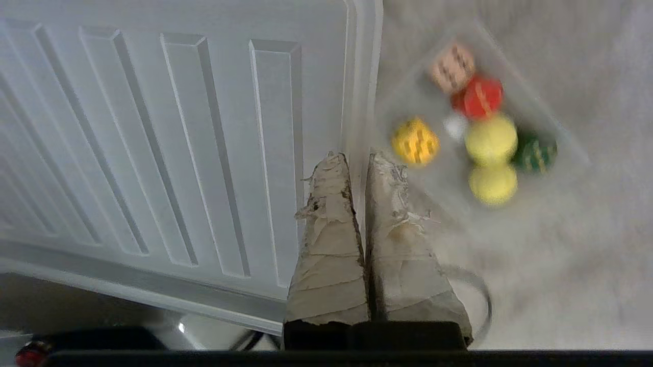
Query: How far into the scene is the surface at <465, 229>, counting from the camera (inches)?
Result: The depth is 22.1 inches.
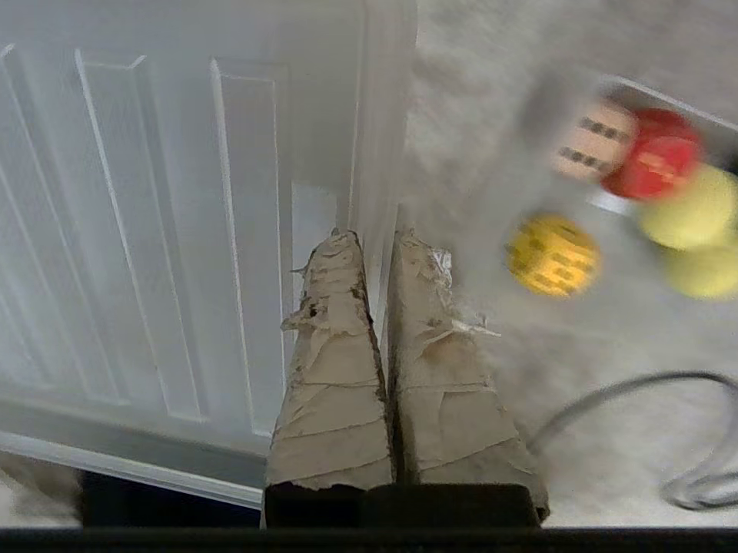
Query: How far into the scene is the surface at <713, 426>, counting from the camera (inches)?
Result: The depth is 26.2 inches.
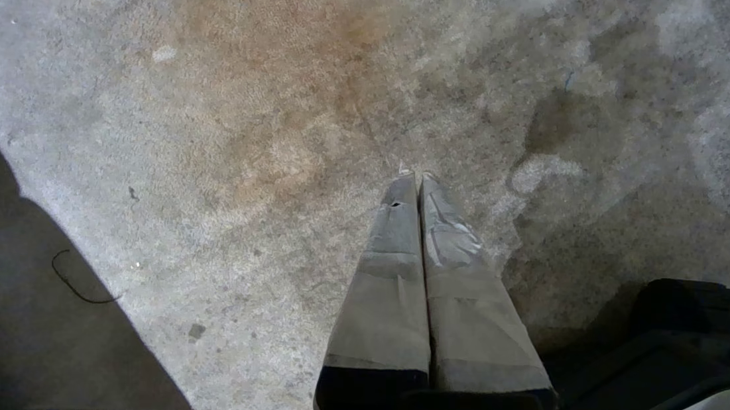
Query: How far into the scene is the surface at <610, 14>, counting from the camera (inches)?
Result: The depth is 17.9 inches.
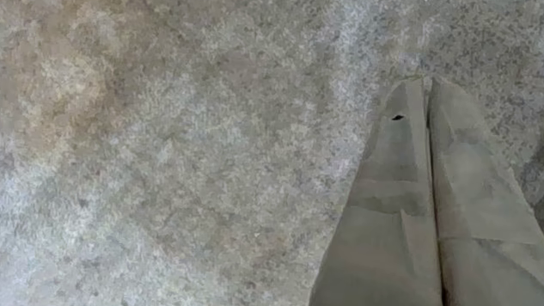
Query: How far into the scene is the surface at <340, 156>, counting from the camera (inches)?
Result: The depth is 19.8 inches.
